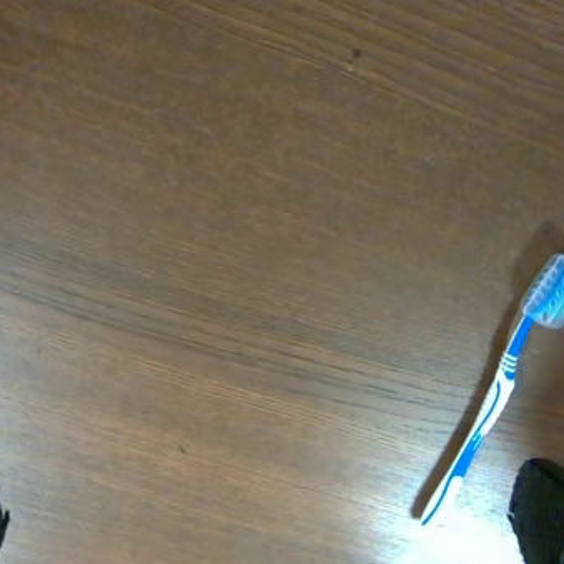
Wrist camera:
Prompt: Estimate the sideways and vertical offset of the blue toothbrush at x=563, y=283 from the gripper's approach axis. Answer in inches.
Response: right by 6.1 and down by 1.6

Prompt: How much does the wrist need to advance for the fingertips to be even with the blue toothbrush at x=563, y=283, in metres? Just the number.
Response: 0.182

